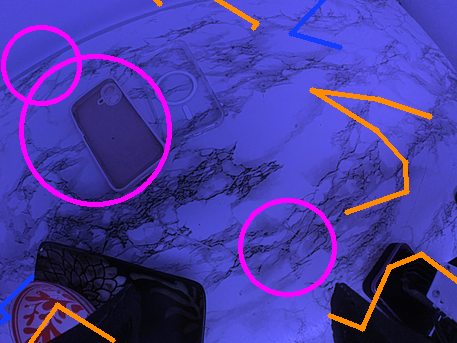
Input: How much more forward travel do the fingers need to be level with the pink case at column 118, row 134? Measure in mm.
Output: 196
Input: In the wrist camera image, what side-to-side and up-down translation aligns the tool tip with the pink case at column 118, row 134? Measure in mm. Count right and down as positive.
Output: (-138, -23)
